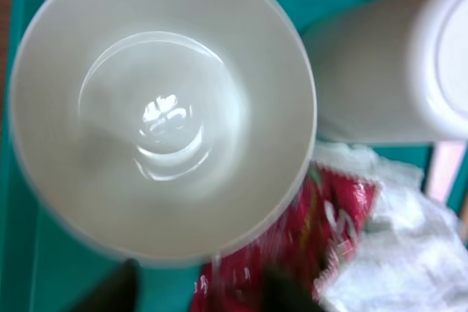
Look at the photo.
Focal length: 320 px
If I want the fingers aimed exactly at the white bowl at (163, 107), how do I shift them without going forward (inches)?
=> 0.7 inches left; 1.1 inches up
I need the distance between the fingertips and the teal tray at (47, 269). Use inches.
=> 5.1 inches
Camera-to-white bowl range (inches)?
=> 6.0 inches
